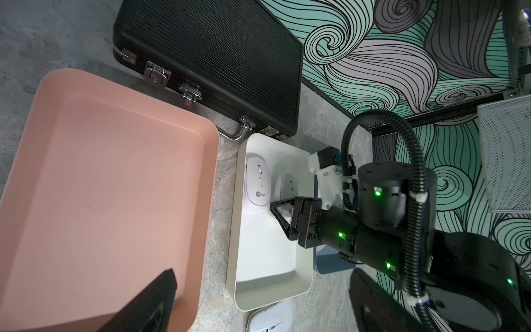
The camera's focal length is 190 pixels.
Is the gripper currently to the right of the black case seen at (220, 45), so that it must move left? yes
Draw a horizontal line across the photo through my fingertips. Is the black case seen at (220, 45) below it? no
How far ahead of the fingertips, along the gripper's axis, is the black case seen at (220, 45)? about 10.4 in
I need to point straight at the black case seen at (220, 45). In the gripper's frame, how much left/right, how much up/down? left 2.5 in and up 4.6 in
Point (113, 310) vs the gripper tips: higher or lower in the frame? lower
